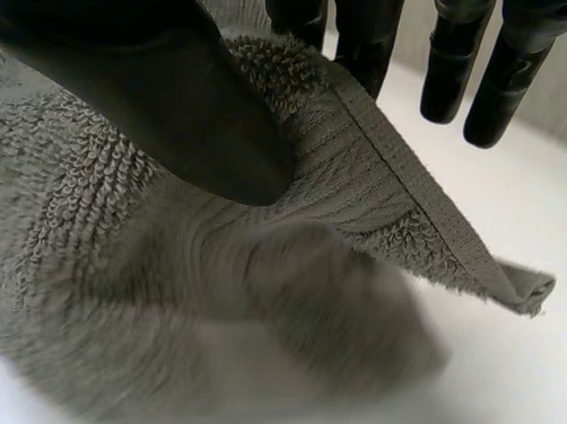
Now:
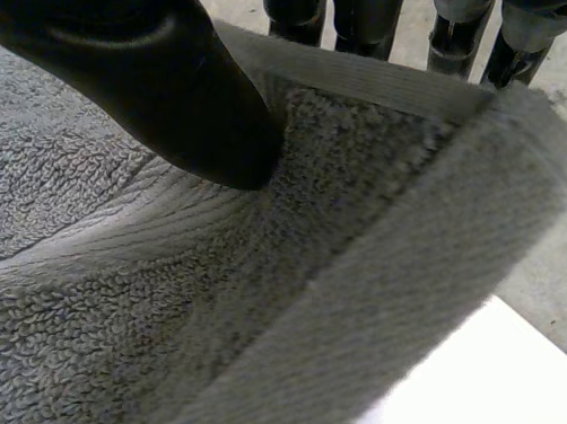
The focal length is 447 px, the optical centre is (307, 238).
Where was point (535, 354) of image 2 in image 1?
out of view
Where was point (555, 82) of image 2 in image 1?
out of view
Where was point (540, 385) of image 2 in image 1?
out of view
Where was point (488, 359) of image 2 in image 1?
out of view
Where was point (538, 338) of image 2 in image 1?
out of view
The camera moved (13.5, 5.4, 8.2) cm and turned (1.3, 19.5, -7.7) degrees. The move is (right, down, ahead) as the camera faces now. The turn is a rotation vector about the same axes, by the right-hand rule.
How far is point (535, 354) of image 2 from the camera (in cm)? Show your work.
In image 1: out of view, so can't triangulate
Estimated depth ≈ 45.3 cm
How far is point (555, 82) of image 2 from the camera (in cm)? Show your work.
In image 1: out of view, so can't triangulate
Estimated depth ≈ 47.8 cm
